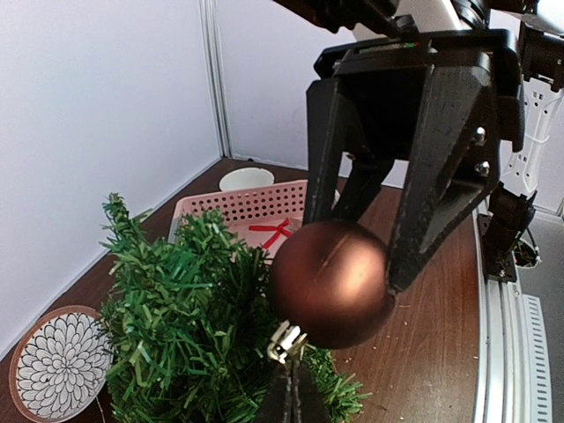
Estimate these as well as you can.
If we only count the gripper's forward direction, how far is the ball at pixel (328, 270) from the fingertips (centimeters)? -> 1.3
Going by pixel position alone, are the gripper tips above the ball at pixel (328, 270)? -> no
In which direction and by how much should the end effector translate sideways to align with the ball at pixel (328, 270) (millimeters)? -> 11 right
